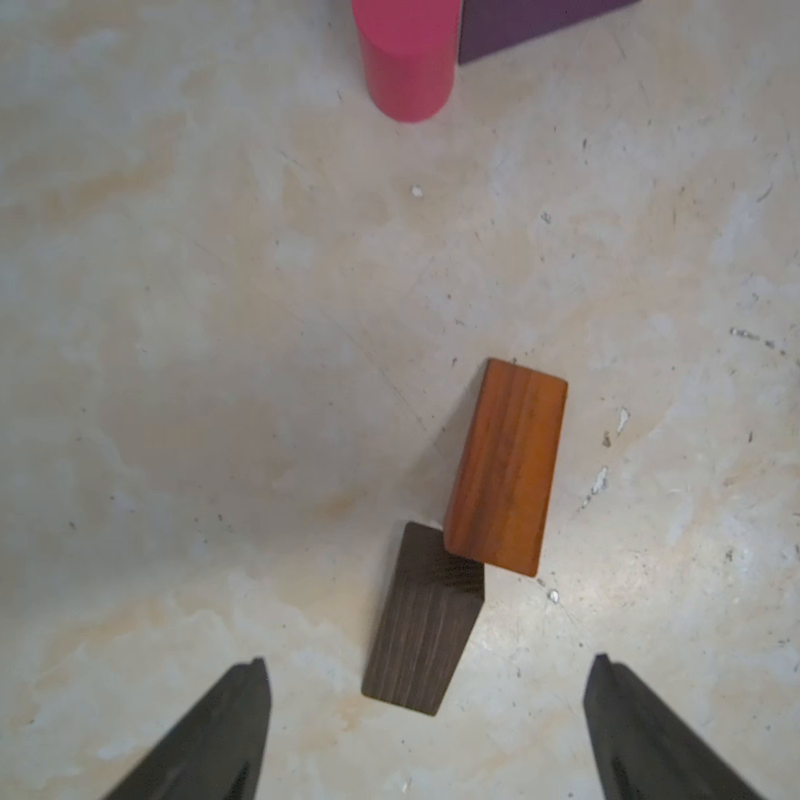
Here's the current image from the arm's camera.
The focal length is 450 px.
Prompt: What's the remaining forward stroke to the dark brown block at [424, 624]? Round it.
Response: approximately 4 cm

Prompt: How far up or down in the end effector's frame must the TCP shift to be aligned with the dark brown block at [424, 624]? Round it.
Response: down 3 cm

